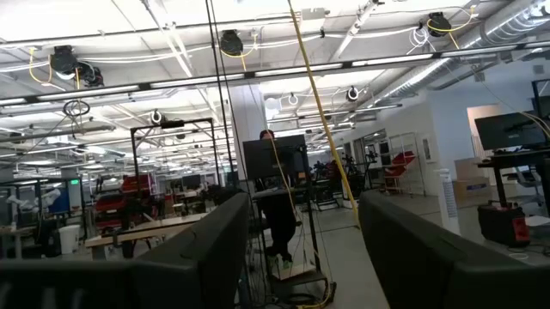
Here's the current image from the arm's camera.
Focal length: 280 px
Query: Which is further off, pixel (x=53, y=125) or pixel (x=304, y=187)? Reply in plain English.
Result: Given pixel (x=53, y=125) and pixel (x=304, y=187), the farther one from the lens is pixel (x=53, y=125).
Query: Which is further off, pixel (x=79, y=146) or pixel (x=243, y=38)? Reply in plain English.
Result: Given pixel (x=79, y=146) and pixel (x=243, y=38), the farther one from the lens is pixel (x=79, y=146).
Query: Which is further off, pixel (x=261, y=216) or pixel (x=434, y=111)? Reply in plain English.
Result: Given pixel (x=261, y=216) and pixel (x=434, y=111), the farther one from the lens is pixel (x=434, y=111).
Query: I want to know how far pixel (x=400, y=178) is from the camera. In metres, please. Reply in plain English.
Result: The image puts pixel (x=400, y=178) at a depth of 5.61m.
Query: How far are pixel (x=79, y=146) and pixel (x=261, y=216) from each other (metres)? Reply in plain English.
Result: As the crow flies, pixel (x=79, y=146) to pixel (x=261, y=216) is 4.05m.
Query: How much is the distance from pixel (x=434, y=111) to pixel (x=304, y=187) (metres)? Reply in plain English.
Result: The distance from pixel (x=434, y=111) to pixel (x=304, y=187) is 4.13m.
